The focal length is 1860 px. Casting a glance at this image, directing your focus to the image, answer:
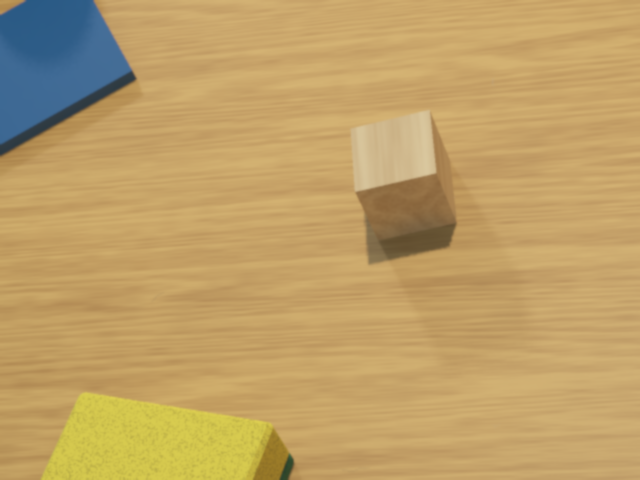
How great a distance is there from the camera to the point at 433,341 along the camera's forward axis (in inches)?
30.54

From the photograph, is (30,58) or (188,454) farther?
(30,58)

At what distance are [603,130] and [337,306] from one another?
14.0 cm

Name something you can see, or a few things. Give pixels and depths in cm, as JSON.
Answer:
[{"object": "block", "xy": [403, 175], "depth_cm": 78.6}]

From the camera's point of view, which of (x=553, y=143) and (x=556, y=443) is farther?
(x=553, y=143)

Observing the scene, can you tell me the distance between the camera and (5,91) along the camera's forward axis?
938 mm

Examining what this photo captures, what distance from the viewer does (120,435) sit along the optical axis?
758 millimetres

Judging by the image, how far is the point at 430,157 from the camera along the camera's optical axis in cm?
78.8

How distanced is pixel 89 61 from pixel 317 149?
14.4 cm

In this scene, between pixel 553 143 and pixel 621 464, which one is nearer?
pixel 621 464

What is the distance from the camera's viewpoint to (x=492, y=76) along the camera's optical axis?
2.797 ft

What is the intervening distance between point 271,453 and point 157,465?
46 millimetres

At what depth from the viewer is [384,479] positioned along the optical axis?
743mm

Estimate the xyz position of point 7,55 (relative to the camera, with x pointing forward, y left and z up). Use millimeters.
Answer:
(953, 160, 95)

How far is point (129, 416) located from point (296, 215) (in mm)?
132

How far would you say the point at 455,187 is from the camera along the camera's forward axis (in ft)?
2.692

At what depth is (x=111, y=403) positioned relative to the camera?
2.522 feet

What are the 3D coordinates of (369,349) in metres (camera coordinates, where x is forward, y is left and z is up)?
(0.783, -0.021, -0.046)
